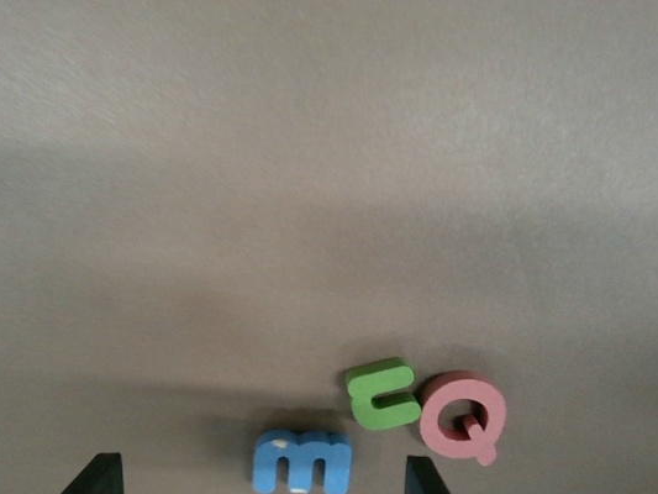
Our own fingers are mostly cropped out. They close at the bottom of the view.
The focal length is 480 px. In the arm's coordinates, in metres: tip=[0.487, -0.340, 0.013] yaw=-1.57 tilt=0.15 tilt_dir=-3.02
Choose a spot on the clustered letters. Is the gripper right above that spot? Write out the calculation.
Clustered letters: at (388, 422)
Going straight down, the gripper lands at: (265, 459)
Gap right in the picture ≈ 0.045 m
Gap up in the picture ≈ 0.014 m
Picture right, in the arm's axes = (cos(yaw), sin(yaw)) = (cos(-1.57), sin(-1.57)) = (0.001, -1.000)
Picture up, in the arm's axes = (-sin(yaw), cos(yaw)) = (1.000, 0.001)
Move = gap right × picture right + gap up × picture up = 0.045 × (0.001, -1.000) + 0.014 × (1.000, 0.001) = (0.014, -0.045) m
Goal = tip + move = (0.487, -0.340) + (0.014, -0.045) = (0.501, -0.385) m
Distance to move = √(0.014² + (-0.045)²) = 0.047 m
Lined up (within 0.02 m)? 0.047 ≥ 0.02, so no
